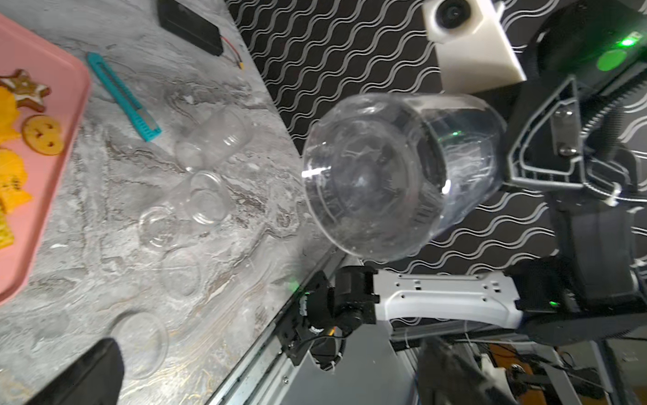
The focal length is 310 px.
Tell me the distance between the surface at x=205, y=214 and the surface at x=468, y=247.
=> 23.8 in
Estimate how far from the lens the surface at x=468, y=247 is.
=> 30.7 in
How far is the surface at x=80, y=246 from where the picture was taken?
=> 12.2 in
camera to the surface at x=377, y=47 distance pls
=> 28.1 in
